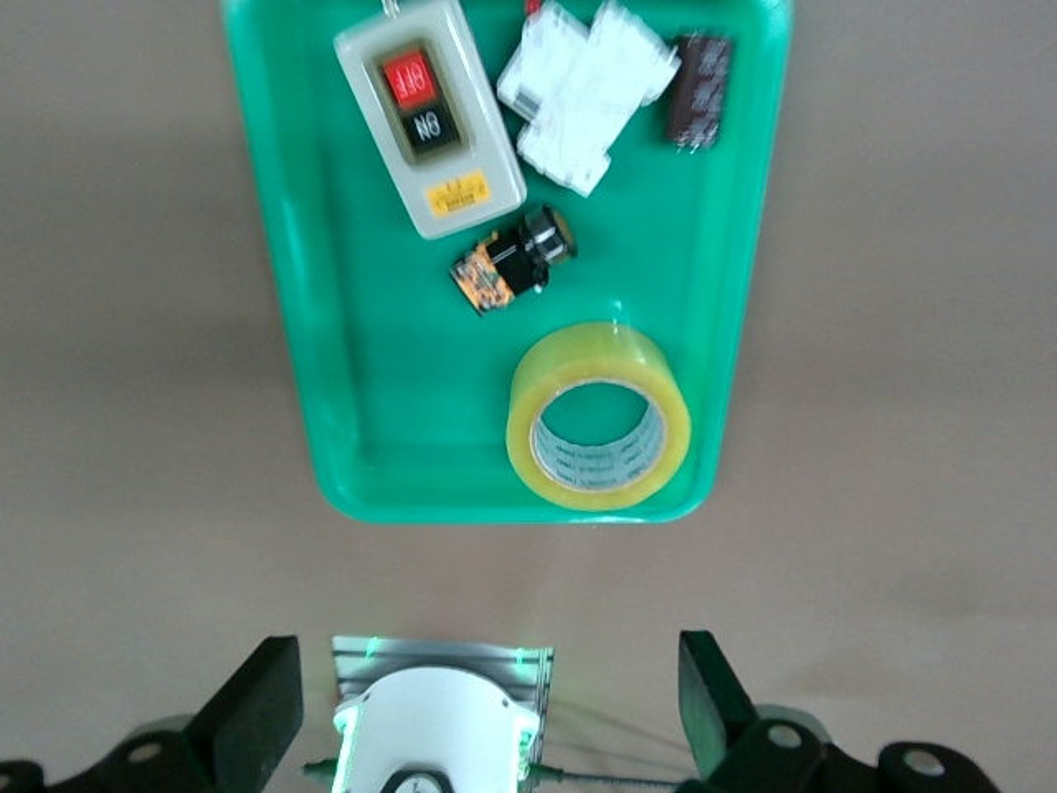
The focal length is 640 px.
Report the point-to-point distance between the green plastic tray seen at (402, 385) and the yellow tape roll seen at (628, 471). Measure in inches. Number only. 6.2
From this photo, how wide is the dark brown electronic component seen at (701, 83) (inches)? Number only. 1.0
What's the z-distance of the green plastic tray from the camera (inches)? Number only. 16.6
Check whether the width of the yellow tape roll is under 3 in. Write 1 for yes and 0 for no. 0
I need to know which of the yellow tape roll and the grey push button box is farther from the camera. yellow tape roll
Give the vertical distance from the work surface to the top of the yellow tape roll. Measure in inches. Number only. 2.1
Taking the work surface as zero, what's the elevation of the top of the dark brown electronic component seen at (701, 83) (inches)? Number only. 0.9
